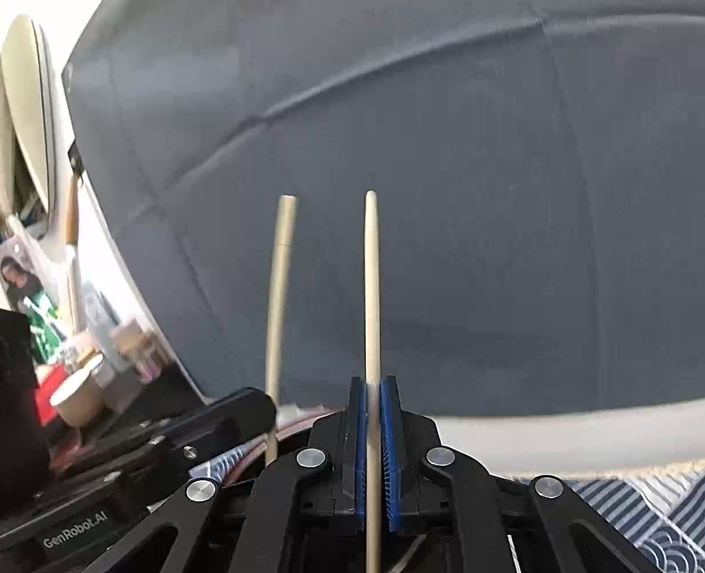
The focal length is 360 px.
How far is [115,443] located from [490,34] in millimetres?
297

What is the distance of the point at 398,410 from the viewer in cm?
9.8

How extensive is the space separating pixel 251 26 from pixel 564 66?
0.23 m

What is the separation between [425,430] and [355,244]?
7.74 inches

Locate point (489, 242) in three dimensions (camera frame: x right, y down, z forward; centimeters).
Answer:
(9.2, -3.0, 22.5)

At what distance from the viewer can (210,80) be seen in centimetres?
25.3

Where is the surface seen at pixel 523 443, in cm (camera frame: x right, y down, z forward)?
(15.8, 14.4, 27.7)

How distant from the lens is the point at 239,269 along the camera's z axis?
0.35 meters

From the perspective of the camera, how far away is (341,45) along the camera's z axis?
199 millimetres

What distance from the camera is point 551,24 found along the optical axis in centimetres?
13.8

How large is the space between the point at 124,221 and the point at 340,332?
352 millimetres

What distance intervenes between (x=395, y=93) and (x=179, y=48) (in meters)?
0.22

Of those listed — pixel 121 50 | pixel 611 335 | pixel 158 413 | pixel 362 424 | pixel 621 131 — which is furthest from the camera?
pixel 158 413

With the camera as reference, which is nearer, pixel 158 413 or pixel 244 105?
pixel 244 105

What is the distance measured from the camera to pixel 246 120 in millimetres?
258

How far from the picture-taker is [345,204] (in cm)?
25.9

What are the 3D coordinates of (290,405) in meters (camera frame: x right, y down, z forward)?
(-0.080, 0.152, 0.436)

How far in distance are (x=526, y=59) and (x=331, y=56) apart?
0.415 ft

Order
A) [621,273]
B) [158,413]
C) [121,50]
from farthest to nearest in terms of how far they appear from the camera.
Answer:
[158,413] → [121,50] → [621,273]

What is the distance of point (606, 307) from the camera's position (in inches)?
8.03

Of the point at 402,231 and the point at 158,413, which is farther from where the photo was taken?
the point at 158,413

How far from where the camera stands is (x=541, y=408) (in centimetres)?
27.2

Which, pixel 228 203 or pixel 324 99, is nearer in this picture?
pixel 324 99
